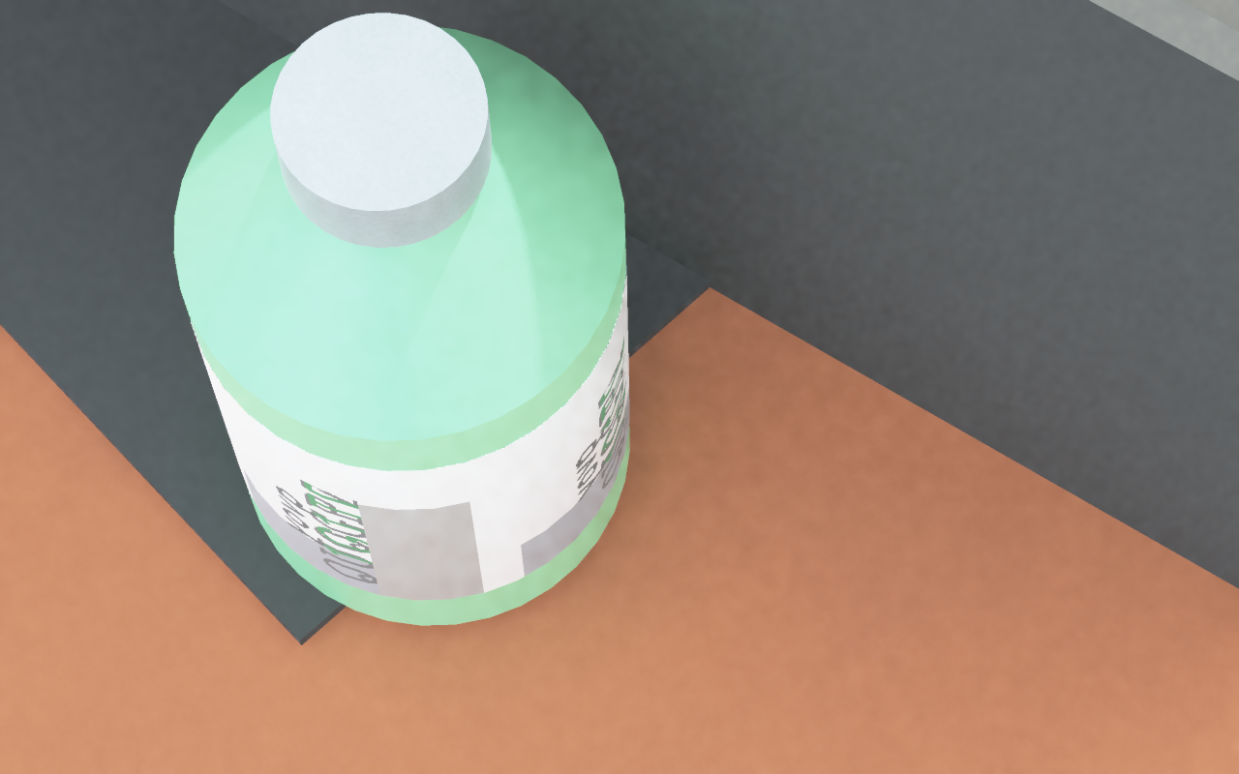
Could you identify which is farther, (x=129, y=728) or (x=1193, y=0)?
(x=1193, y=0)

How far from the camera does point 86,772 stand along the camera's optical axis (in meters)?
0.598

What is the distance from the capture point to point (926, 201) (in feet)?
1.778

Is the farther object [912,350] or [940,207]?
[912,350]

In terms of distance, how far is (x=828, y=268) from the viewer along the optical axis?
0.588 meters

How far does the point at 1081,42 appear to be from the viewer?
469 millimetres

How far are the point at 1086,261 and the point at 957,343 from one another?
5.9cm

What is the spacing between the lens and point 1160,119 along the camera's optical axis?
475 mm

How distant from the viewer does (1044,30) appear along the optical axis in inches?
18.57

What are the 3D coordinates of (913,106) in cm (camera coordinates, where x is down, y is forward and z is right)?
(-4.1, 51.5, 4.3)

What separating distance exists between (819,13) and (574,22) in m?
0.064

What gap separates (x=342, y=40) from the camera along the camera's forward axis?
492 mm

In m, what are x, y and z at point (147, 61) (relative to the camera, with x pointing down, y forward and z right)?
(-0.059, 0.641, -0.085)

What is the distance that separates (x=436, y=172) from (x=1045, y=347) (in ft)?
0.409

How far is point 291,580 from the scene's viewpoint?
1.989 ft

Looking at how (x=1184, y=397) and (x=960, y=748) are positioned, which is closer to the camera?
(x=1184, y=397)

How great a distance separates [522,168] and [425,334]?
0.028 meters
